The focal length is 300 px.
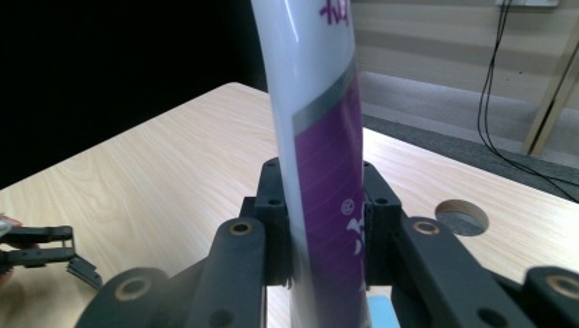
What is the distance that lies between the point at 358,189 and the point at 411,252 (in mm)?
18

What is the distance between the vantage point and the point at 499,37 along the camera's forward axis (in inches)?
44.24

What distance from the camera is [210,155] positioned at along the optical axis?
47.3cm

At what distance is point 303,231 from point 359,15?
5.403 feet

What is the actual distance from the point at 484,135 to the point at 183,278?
1.660 meters

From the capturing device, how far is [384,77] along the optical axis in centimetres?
167.0

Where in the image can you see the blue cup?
[380, 315]

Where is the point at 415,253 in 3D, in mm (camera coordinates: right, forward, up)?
(27, 63, -19)

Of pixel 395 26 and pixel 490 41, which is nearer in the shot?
pixel 490 41

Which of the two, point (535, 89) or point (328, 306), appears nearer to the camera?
point (328, 306)

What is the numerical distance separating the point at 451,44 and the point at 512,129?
18.44 inches

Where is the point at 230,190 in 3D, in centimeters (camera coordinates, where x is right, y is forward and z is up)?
(-7.9, 39.8, -3.6)

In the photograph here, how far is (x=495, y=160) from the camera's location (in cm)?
134.7

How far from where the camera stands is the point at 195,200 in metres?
0.392

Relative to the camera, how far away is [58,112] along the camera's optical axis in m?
0.770

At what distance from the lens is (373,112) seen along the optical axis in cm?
184.9

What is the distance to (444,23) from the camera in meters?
1.236

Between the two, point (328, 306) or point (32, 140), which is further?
point (32, 140)
